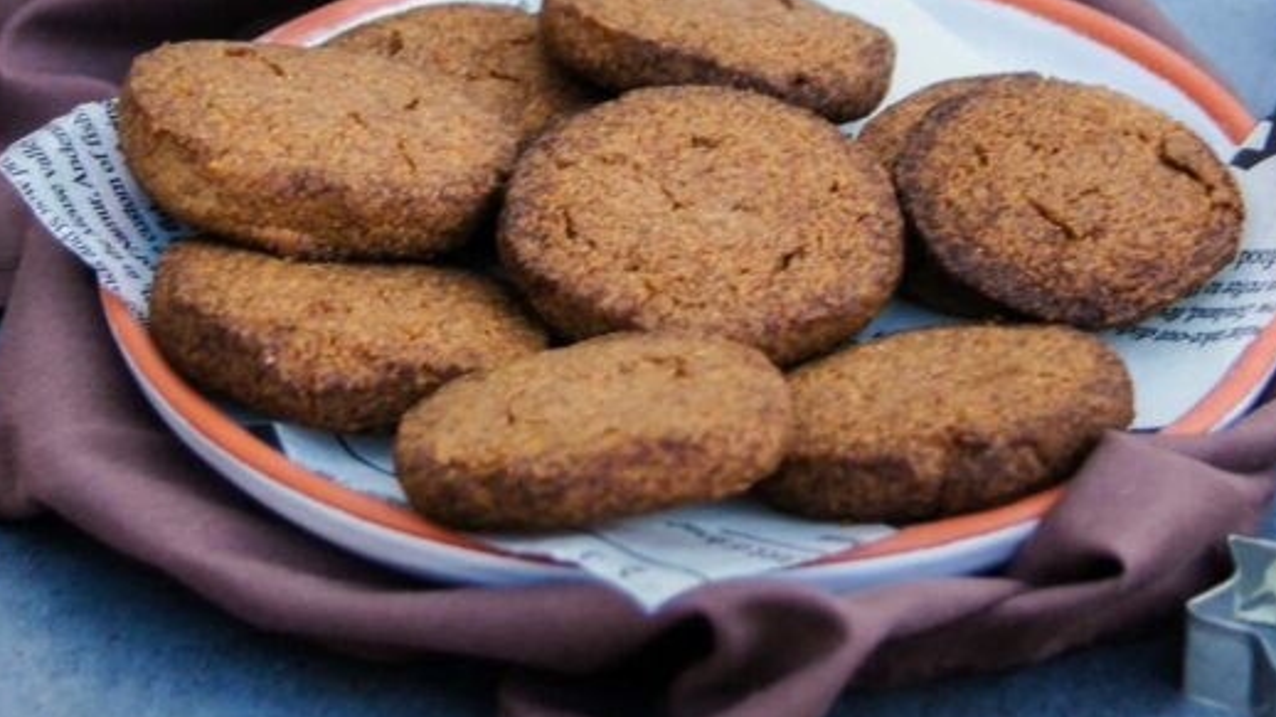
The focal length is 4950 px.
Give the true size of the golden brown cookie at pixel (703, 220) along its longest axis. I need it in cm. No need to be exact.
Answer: 6 centimeters
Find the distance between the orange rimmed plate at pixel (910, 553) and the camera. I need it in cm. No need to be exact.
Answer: 68 centimeters
